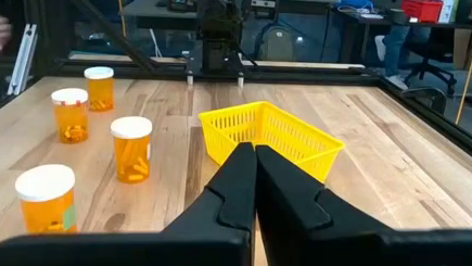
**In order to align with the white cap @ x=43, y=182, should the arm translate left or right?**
left

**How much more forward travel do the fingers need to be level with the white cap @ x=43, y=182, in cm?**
15.2

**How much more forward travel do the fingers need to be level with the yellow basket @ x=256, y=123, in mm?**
362

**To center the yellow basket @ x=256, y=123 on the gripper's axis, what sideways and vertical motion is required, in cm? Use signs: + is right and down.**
3.3, 15.9

